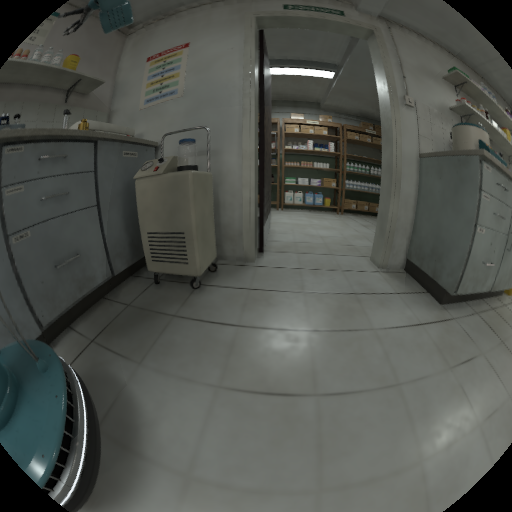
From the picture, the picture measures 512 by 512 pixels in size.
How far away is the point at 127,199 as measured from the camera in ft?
3.105

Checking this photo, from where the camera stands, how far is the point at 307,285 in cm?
105.2

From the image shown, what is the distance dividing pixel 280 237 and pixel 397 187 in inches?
48.07

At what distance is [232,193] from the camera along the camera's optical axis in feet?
3.944

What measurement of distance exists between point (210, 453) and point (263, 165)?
1.499m

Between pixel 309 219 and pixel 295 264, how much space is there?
1.826 meters

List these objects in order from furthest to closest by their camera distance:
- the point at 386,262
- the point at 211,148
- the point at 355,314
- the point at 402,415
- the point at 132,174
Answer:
1. the point at 386,262
2. the point at 211,148
3. the point at 132,174
4. the point at 355,314
5. the point at 402,415

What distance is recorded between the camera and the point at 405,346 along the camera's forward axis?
549 mm

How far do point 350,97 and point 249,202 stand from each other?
321.1cm

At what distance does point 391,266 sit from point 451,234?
0.588 meters

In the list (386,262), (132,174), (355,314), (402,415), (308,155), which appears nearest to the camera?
(402,415)

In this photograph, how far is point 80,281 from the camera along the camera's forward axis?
639 millimetres

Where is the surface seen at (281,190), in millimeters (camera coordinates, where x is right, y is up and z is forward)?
(553, 1421, 3956)

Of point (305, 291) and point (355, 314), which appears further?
point (305, 291)

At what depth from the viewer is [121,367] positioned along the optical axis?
0.477m

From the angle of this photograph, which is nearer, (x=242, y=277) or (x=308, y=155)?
(x=242, y=277)

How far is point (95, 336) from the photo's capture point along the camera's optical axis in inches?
22.76

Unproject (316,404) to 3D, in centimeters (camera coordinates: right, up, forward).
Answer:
(17.3, -42.4, 41.1)

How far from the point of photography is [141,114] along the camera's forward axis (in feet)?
3.367

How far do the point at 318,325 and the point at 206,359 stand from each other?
1.534 ft

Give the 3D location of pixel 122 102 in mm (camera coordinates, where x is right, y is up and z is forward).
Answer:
(-1159, 1333, 978)

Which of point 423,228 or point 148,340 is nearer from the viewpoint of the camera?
point 148,340

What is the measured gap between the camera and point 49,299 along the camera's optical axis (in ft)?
1.470
